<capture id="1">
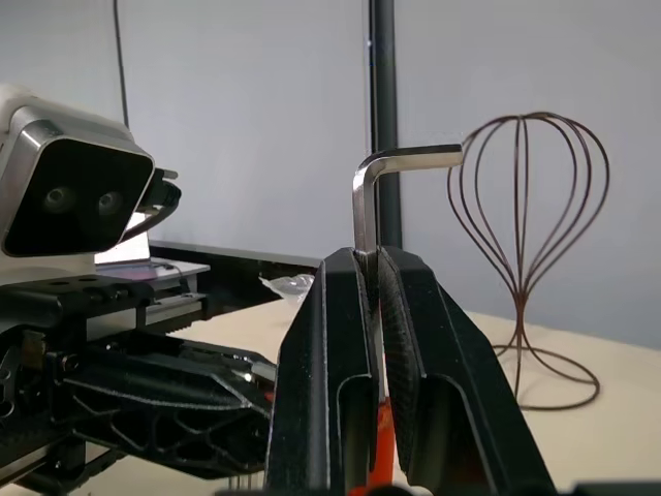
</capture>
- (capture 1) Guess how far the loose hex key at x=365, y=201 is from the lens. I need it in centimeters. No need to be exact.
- 10 cm
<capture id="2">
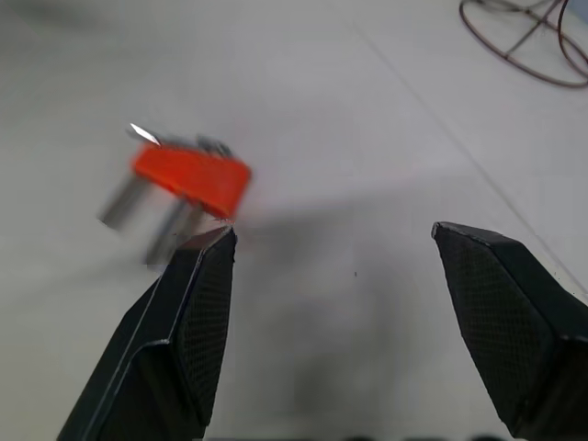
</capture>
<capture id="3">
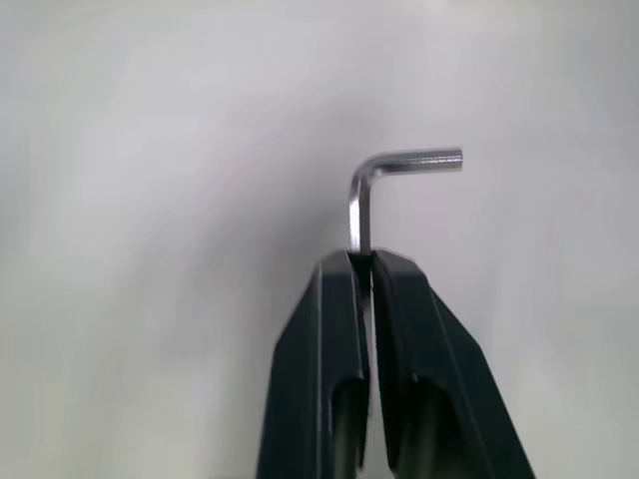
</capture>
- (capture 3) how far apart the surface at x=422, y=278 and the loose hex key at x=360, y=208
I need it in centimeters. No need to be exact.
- 3 cm
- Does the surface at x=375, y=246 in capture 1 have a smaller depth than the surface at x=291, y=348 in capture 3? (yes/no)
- no
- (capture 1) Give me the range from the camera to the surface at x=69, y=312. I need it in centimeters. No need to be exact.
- 10 cm
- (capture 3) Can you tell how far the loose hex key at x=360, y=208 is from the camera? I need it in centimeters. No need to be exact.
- 10 cm
